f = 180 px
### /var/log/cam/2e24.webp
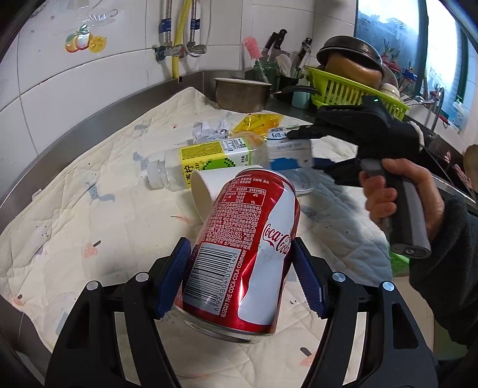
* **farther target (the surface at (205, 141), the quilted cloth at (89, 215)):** The surface at (205, 141)
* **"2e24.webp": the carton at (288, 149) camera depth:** 238 mm
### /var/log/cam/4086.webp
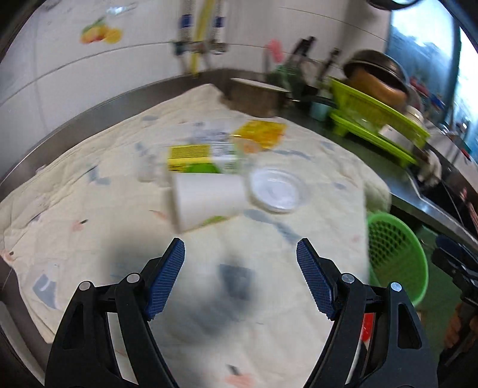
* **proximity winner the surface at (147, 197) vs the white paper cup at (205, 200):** The white paper cup at (205, 200)
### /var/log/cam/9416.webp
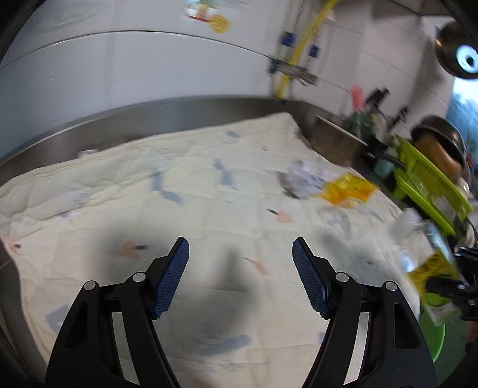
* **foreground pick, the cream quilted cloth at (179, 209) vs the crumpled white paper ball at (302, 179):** The cream quilted cloth
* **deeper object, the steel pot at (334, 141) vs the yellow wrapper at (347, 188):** The steel pot
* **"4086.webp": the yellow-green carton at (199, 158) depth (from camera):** 246 mm
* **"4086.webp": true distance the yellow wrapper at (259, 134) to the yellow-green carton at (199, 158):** 154 mm
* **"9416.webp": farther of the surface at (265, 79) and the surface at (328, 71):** The surface at (328, 71)
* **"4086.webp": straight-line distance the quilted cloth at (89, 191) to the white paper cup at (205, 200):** 227 mm
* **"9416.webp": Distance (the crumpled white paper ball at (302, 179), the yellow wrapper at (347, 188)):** 99 mm
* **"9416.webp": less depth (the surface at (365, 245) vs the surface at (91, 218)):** The surface at (91, 218)
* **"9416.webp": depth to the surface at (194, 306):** 142 mm
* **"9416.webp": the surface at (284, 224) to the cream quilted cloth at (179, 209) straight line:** 143 mm
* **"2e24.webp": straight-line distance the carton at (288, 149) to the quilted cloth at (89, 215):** 312 mm
